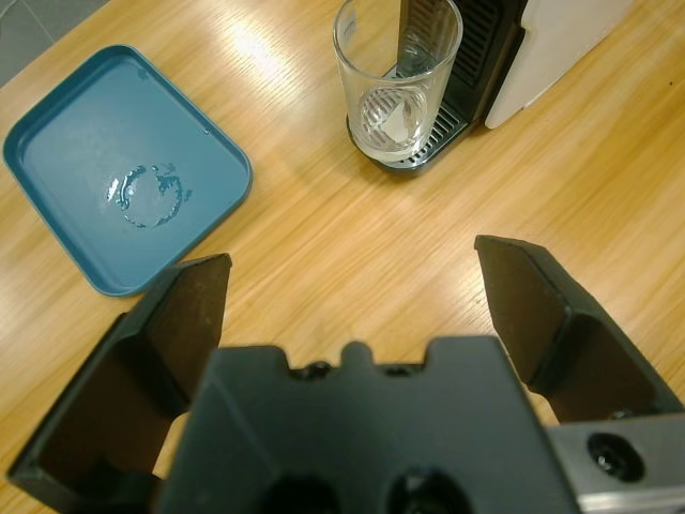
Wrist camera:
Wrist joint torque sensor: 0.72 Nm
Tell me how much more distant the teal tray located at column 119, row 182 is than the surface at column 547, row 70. The extra depth of the teal tray located at column 119, row 182 over the surface at column 547, row 70 is 5.2 centimetres.
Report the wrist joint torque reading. 0.72 Nm
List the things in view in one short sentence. A blue tray, a clear glass and part of a black machine are on a wooden table, with a dark gripper in front.
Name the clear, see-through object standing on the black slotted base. A drinking glass
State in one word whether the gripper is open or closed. Open
